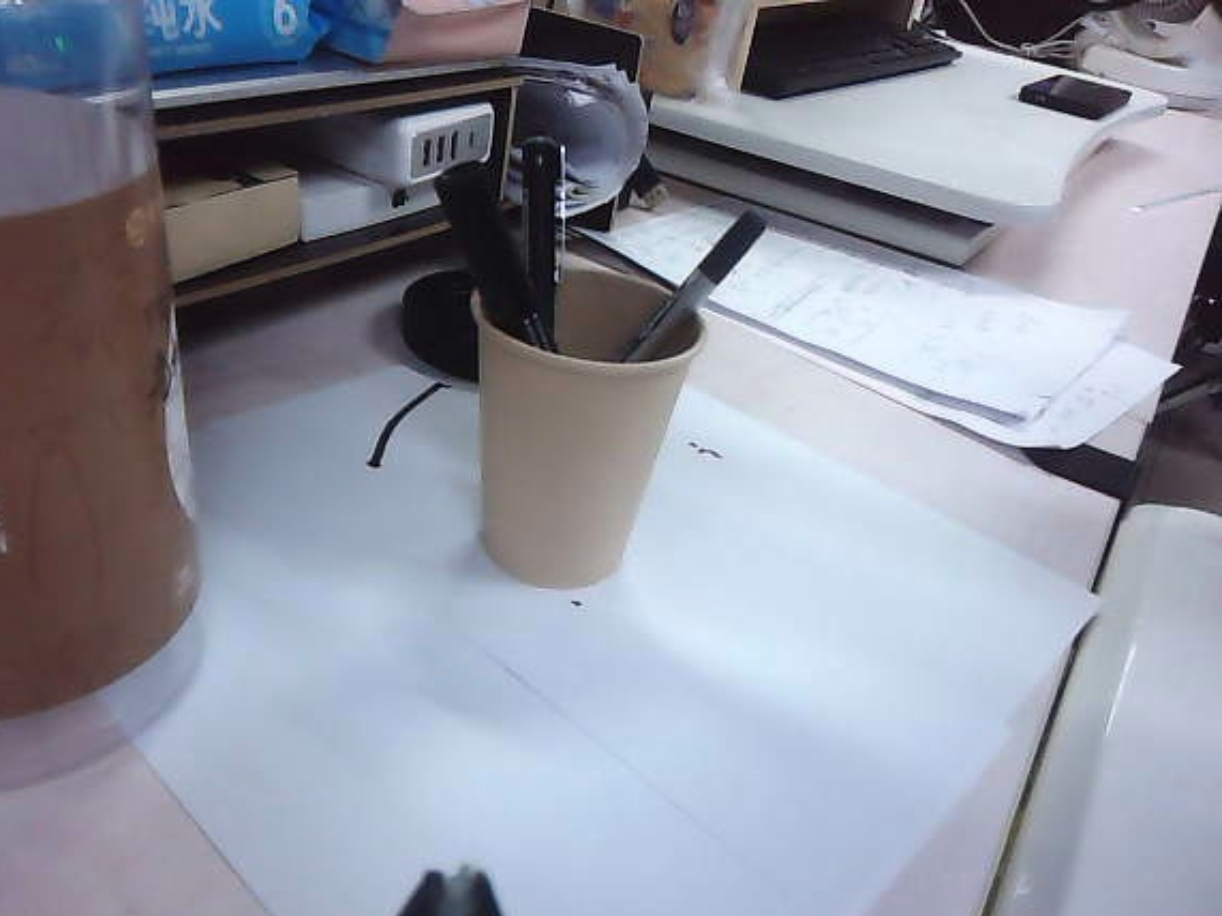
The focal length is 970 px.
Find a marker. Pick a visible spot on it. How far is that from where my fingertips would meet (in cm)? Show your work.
Where the fingertips would meet: at (460, 905), depth ≈ 9.5 cm
Marker: at (463, 187), depth ≈ 26.5 cm
Ahead = object depth − fingertip depth = 26.5 − 9.5 = 17.0 cm
Right of the fingertips ≈ -1.6 cm
Down from the fingertips ≈ -12.8 cm
Distance = √(ahead² + right² + down²) = √(17.0² + (-1.6)² + (-12.8)²) = 21.3 cm
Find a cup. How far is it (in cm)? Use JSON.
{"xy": [572, 418], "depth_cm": 29.5}
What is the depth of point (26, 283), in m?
0.180
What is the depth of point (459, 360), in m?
0.457
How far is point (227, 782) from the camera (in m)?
0.257
